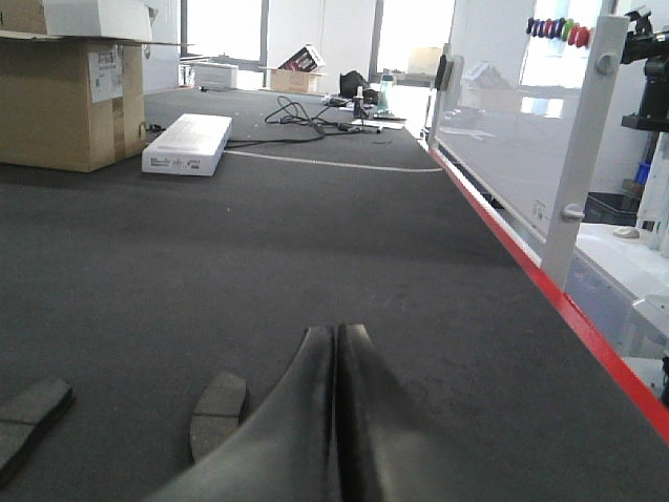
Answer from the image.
From the camera's viewpoint, the closer of point (435, 181) and point (87, 359) is point (87, 359).
Point (648, 416) has a depth from the camera of 0.443m.
In this photo, of point (19, 193) and point (394, 137), the one closer to the camera is point (19, 193).
From the lens, point (33, 44) is about 0.910m away.
The distance between the lens and point (379, 377) is 0.094m.
Taking depth into account, point (648, 416) and point (33, 44) are 1.053m apart.
